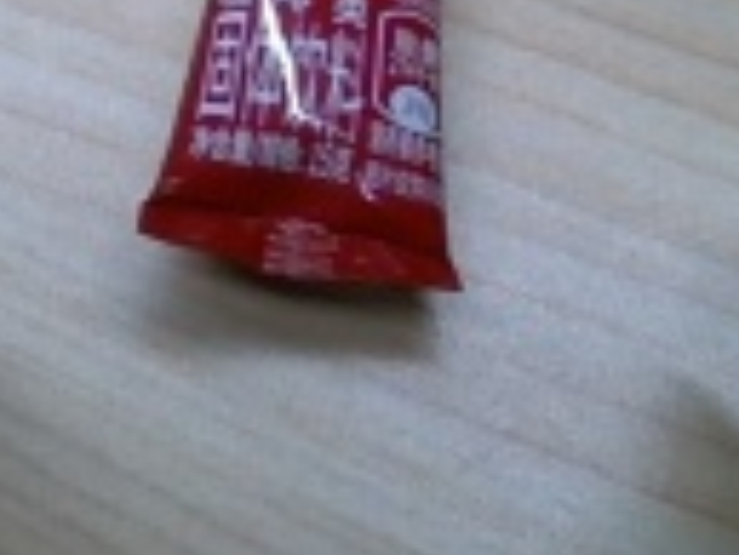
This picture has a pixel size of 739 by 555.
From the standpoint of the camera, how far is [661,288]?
4.61 inches

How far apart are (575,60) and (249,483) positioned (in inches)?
2.13

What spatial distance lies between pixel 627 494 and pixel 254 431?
31 mm

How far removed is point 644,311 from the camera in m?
0.116

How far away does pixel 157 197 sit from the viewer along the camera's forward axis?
0.104 meters

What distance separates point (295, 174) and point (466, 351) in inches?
0.87

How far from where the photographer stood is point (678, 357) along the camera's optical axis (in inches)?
4.51

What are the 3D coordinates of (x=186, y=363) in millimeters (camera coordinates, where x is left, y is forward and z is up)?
(16, 108, -7)

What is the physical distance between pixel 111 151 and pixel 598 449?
2.02 inches

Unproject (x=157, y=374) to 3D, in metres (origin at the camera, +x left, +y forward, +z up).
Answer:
(0.019, 0.107, -0.008)

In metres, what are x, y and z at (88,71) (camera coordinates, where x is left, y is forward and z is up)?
(0.028, 0.120, 0.020)

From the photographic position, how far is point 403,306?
113 millimetres

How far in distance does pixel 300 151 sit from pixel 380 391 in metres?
0.022

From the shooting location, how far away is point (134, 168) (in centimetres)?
11.6

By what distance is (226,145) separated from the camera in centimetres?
10.5

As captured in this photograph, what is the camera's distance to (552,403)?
0.364 ft

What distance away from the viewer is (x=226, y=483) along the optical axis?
104mm
